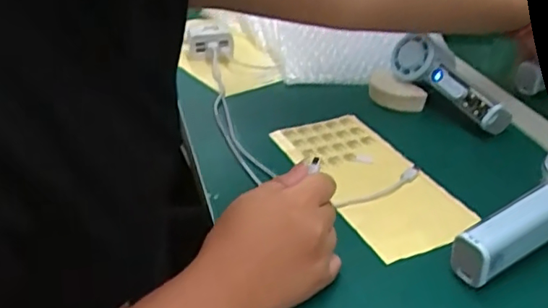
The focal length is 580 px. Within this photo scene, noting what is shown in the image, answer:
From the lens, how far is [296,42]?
29.26 inches

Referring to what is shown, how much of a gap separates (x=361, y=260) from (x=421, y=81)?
0.294 meters

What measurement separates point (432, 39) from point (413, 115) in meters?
0.087

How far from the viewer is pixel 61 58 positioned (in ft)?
1.033

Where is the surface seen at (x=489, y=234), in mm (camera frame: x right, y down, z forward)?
(154, 58, 414)

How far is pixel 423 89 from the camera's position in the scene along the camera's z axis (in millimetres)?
663

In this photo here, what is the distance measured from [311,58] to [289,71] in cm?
3.7

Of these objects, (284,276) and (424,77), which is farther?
(424,77)

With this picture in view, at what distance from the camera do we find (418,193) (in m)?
0.521

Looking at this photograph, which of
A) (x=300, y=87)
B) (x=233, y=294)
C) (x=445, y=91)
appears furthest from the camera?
(x=300, y=87)

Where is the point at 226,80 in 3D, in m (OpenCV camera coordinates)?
(-0.059, -0.092, 0.724)

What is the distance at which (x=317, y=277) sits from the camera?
0.391 metres

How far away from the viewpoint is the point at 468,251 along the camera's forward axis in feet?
1.363

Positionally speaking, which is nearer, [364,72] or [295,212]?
[295,212]

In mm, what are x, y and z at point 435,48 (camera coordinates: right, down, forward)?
(180, -118, 647)

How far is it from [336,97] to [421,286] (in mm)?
324

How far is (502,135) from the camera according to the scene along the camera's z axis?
618mm

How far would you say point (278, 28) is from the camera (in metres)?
0.746

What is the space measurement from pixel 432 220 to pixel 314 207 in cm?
14.4

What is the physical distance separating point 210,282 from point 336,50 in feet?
1.507

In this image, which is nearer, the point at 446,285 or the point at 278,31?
the point at 446,285

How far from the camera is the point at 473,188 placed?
641 millimetres

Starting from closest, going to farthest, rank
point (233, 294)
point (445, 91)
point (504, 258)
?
point (233, 294) → point (504, 258) → point (445, 91)
